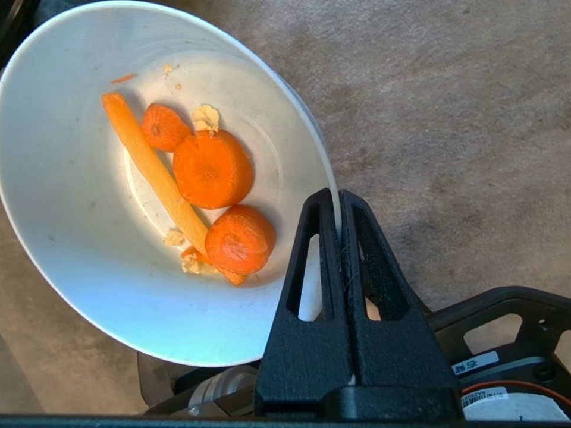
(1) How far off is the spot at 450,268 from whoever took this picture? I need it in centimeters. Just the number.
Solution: 73.7
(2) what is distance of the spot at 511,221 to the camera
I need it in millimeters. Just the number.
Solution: 685
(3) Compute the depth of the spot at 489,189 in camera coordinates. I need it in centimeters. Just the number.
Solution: 67.8
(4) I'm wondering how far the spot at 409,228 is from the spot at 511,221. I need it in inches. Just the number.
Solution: 7.2
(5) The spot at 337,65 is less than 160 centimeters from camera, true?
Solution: Yes
